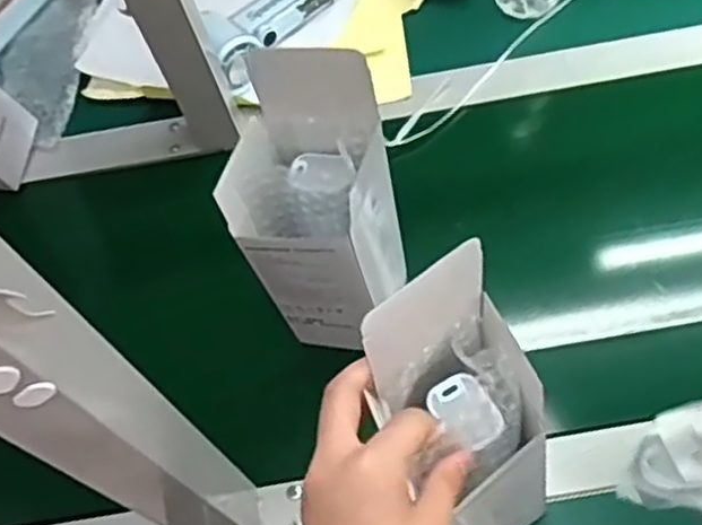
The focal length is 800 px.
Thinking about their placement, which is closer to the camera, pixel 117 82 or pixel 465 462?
pixel 465 462

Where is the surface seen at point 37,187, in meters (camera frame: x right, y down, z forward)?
(-0.284, -0.068, 0.742)

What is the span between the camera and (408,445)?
34.7 cm

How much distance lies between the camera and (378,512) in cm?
32.1

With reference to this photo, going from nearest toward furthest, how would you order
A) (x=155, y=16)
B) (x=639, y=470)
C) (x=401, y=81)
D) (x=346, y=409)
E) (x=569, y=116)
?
(x=346, y=409)
(x=639, y=470)
(x=155, y=16)
(x=401, y=81)
(x=569, y=116)

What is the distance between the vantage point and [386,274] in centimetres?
52.4

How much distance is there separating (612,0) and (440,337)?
0.484 meters

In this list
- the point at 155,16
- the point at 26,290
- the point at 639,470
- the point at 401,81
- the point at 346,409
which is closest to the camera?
the point at 26,290

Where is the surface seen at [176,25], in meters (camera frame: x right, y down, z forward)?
(-0.126, -0.172, 0.586)

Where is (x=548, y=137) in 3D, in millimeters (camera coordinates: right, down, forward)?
(289, -183, 1145)

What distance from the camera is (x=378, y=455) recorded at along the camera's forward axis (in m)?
0.333

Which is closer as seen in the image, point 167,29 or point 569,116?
point 167,29

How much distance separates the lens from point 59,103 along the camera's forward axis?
2.471ft

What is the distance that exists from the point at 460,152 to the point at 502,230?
14.1cm

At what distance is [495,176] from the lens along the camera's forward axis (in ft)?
3.842

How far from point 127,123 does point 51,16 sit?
0.151m

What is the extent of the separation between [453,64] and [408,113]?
73 mm

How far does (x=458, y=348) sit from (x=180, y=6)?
332mm

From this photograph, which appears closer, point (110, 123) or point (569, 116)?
point (110, 123)

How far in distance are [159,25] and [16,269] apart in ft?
1.178

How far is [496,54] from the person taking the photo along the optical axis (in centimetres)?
72.2

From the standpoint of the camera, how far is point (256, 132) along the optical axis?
1.573 ft

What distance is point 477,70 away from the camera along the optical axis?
2.343 ft
